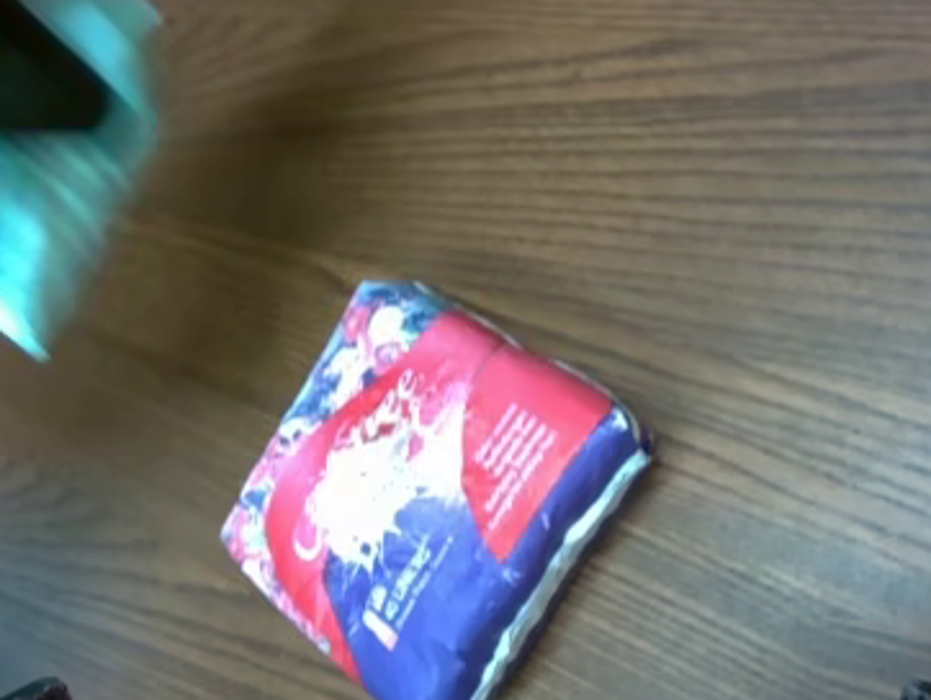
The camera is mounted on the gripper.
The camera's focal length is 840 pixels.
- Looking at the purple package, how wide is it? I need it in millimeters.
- 123 millimeters
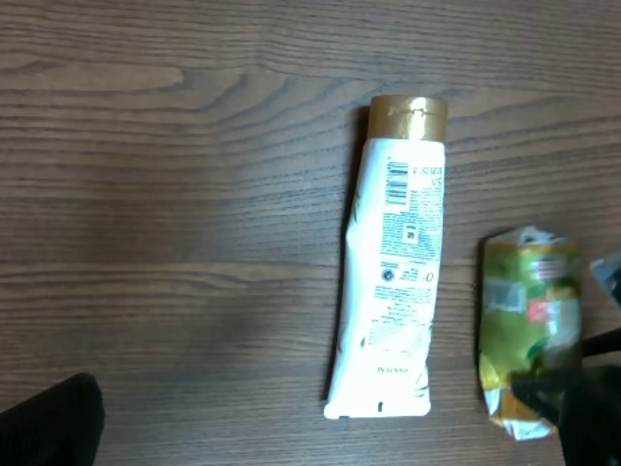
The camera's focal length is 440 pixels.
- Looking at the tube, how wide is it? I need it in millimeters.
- 58 millimeters
